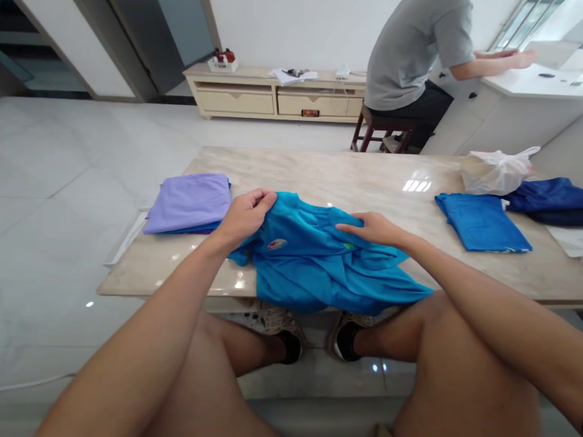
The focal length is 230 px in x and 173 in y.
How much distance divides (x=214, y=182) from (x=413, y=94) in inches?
41.66

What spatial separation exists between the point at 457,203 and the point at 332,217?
0.413m

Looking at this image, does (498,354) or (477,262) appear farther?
(477,262)

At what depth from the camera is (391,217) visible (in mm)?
639

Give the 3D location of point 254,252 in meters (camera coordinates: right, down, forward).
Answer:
(-0.082, 0.101, 0.535)

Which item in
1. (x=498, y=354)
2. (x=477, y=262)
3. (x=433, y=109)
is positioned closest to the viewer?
(x=498, y=354)

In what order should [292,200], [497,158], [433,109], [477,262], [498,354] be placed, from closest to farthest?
1. [498,354]
2. [292,200]
3. [477,262]
4. [497,158]
5. [433,109]

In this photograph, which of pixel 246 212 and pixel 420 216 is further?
pixel 420 216

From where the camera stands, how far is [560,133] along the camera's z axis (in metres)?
0.790

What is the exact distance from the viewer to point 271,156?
0.849 metres

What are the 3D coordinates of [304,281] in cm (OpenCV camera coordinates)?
(2.9, 17.4, 49.0)

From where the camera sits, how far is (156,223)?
58.0 centimetres

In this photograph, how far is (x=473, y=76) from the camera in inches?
31.29

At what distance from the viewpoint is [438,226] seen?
1.969 feet

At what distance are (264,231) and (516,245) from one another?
0.637 metres

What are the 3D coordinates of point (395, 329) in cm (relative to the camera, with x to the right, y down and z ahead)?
(20.6, 29.2, 45.1)

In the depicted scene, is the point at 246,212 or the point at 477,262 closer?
the point at 246,212

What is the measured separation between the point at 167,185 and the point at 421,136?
4.520 feet

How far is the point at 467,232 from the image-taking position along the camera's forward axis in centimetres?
56.7

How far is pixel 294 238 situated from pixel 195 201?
0.329 metres

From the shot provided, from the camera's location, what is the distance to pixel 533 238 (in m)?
0.565

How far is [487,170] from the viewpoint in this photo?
0.602 meters

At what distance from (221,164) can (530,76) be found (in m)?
1.364
